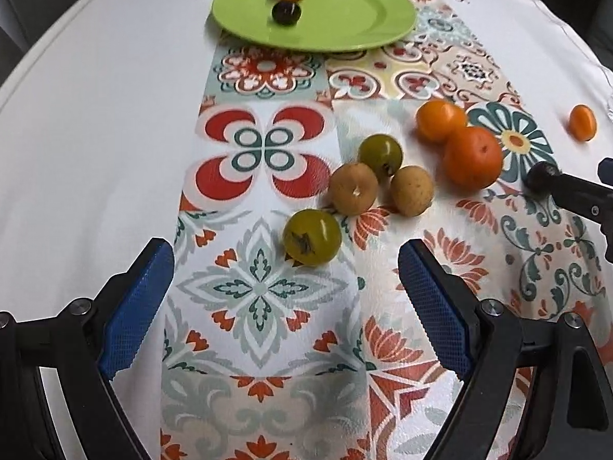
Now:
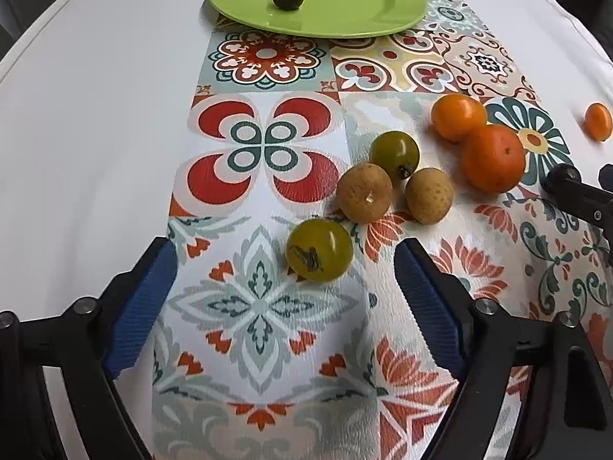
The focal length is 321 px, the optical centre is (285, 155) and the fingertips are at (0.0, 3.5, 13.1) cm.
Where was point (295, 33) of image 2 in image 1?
[292, 47]
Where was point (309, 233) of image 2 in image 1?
[303, 222]
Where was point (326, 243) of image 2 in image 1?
[318, 231]
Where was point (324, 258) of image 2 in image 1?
[315, 242]
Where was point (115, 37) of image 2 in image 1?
[124, 51]
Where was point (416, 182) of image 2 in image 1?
[400, 179]
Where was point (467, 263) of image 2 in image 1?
[449, 251]
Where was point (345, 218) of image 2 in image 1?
[336, 211]
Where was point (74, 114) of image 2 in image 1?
[88, 122]
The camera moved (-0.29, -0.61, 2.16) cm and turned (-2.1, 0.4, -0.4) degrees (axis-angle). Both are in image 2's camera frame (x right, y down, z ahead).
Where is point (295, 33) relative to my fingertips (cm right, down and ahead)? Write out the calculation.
In image 1: (292, 47)
Lens distortion: small
Corrected for the turn = (292, 47) rotated by (2.1, -0.4, 0.4) degrees = (291, 34)
Shift in x = 291 - 295 = -4 px, too small to triangulate
Depth by eye ≈ 22.1 cm
Right of the camera ≈ 0.7 cm
Down from the camera ≈ -8.9 cm
From the fingertips = (right, down, depth) - fingertips = (0.7, -8.9, 22.1) - (0.0, 3.5, 13.1) = (0.7, -12.4, 9.0) cm
Between the fingers? no
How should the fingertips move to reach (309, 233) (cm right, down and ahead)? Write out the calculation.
In image 1: (303, 222)
Lens distortion: small
Corrected for the turn = (303, 222) rotated by (2.1, -0.4, 0.4) degrees = (300, 210)
Shift in y = 210 - 233 = -23 px
Pixels from centre = 210 - 155 = 55 px
Depth = (focal length · move down - pixels from centre · move ahead) / shift = (321 · (-0.61) - 55 · 2.16) / (-23) = (-195.81 - 118.8) / (-23) = -314.61 / (-23) = 13.7 cm
Right of the camera = (x - centre x) · depth / focal length = (309 - 285) · 13.7 / 321 = 1.0 cm
Down from the camera = (y - centre y) · depth / focal length = (233 - 155) · 13.7 / 321 = 3.3 cm
From the fingertips = (right, down, depth) - fingertips = (1.0, 3.3, 13.7) - (0.0, 3.5, 13.1) = (1.0, -0.2, 0.6) cm
Between the fingers? maybe
